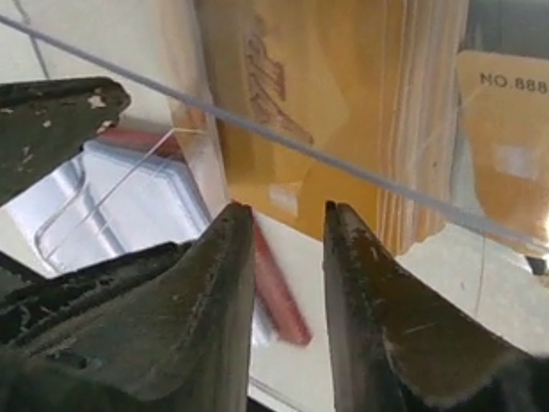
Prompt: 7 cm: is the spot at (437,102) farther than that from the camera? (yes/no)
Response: yes

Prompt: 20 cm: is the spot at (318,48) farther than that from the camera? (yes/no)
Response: no

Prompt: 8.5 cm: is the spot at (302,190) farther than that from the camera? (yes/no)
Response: yes

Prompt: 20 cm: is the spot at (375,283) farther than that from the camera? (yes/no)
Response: no

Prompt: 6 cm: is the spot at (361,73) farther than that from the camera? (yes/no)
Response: yes

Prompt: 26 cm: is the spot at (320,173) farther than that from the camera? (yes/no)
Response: no

